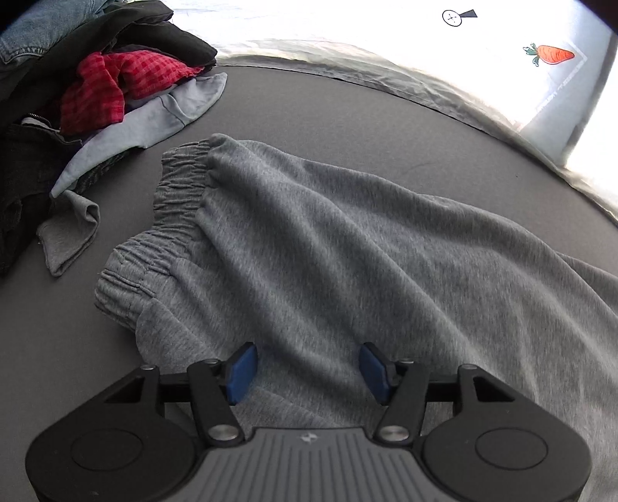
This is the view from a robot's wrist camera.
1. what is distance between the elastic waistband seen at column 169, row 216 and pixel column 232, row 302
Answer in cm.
8.8 cm
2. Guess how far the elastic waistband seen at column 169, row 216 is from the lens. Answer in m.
0.188 m
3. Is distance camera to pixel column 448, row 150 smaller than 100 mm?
no
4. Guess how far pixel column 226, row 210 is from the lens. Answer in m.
0.178 m
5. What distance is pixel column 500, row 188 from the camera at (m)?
0.253 m
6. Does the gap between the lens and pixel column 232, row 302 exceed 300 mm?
no
